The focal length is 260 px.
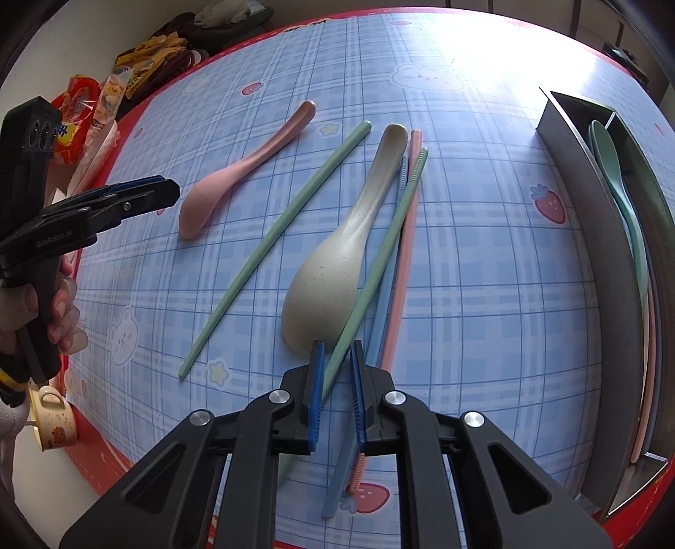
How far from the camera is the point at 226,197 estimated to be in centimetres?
18.2

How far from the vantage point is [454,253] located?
0.129 m

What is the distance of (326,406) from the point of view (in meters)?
0.127

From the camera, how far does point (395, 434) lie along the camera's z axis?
66 mm

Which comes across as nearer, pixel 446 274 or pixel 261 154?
pixel 446 274

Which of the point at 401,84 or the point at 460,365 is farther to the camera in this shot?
the point at 401,84

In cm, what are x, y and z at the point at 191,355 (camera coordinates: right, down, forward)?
(-9.9, 5.1, 15.3)

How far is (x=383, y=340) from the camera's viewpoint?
5.05 inches

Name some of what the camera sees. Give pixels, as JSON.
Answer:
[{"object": "teal spoon", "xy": [612, 178]}]

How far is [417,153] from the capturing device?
0.147 meters

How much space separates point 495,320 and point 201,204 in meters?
0.203

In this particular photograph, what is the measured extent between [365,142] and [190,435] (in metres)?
0.186

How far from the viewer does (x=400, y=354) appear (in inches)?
4.89

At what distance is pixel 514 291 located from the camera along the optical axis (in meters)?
0.116

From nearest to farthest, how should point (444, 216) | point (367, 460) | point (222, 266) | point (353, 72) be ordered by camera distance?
point (367, 460) < point (444, 216) < point (222, 266) < point (353, 72)

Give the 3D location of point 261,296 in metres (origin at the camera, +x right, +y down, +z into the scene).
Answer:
(-0.045, 0.009, 0.153)

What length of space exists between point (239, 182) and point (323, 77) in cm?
13.8

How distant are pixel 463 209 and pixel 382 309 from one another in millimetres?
75
